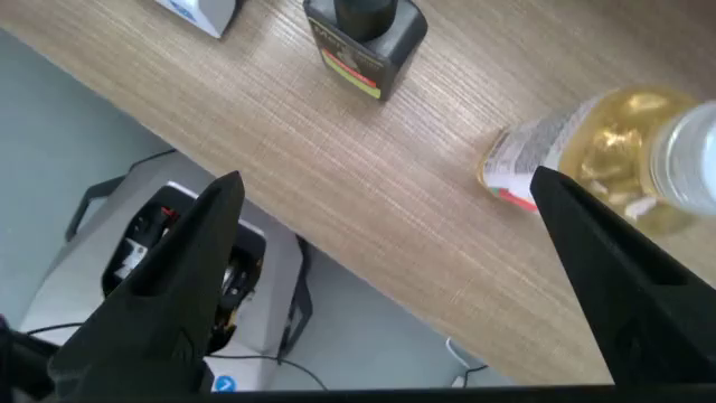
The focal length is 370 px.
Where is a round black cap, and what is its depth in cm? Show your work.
Location: (366, 16)
Opposite edges: (337, 20), (393, 20)
Apparent span = 393 - 337 = 56 px
Real span ≈ 2.7 cm
Distance from the camera = focal length * real span / apparent span = 370 * 2.7 / 56 = 17.8 cm
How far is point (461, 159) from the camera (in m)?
0.292
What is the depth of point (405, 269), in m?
0.299
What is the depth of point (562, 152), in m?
0.167
